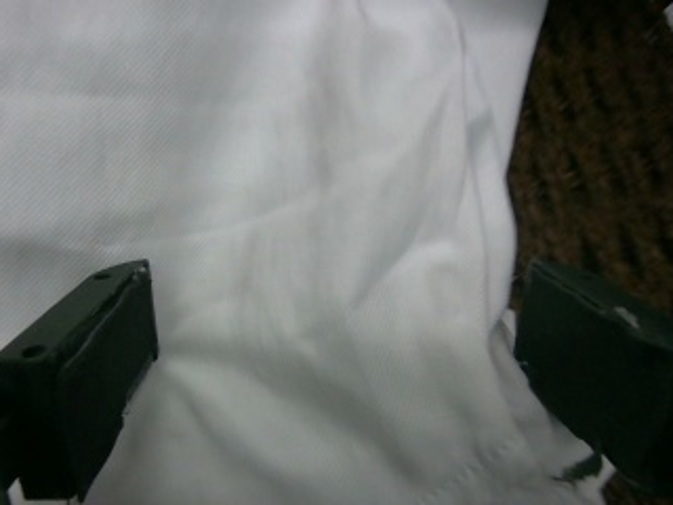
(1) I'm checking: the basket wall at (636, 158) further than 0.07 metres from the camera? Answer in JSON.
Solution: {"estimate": true}
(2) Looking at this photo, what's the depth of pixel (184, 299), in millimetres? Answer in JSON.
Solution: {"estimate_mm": 123}
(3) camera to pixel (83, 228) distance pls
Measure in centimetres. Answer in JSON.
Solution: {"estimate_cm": 12.2}
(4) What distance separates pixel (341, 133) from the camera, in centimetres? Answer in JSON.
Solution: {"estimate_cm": 14.8}
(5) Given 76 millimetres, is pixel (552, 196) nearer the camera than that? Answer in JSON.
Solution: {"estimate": false}
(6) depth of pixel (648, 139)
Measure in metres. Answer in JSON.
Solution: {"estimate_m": 0.161}
